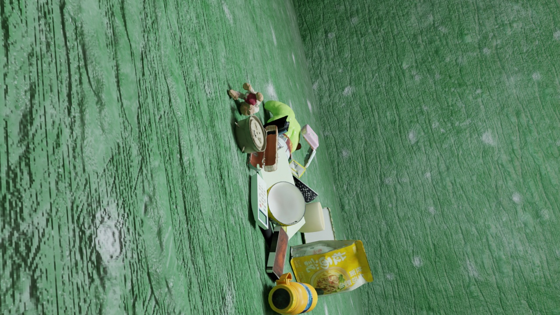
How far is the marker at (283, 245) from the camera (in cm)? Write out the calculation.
Opposite edges: (283, 229), (281, 269)
Physical span across the line of sight ≈ 11.0 cm
Span in pixels = sqrt((283 - 281)^2 + (269 - 229)^2) = 40 px
Focal length ≈ 400 px
Depth = focal length * physical span / span in pixels = 400 * 11.0 / 40 = 110.0 cm
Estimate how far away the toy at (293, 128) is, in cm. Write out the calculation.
Opposite edges: (267, 101), (300, 148)
Physical span across the line of sight ≈ 20.1 cm
Span in pixels = sqrt((300 - 267)^2 + (148 - 101)^2) = 57 px
Depth = focal length * physical span / span in pixels = 400 * 20.1 / 57 = 141.1 cm
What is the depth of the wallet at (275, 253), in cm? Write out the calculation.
Opposite edges: (281, 226), (272, 279)
Physical span across the line of sight ≈ 13.3 cm
Span in pixels = sqrt((281 - 272)^2 + (279 - 226)^2) = 54 px
Depth = focal length * physical span / span in pixels = 400 * 13.3 / 54 = 98.5 cm
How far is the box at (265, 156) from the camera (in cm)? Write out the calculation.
Opposite edges: (268, 125), (268, 171)
Physical span across the line of sight ≈ 12.3 cm
Span in pixels = 171 - 125 = 46 px
Depth = focal length * physical span / span in pixels = 400 * 12.3 / 46 = 107.0 cm
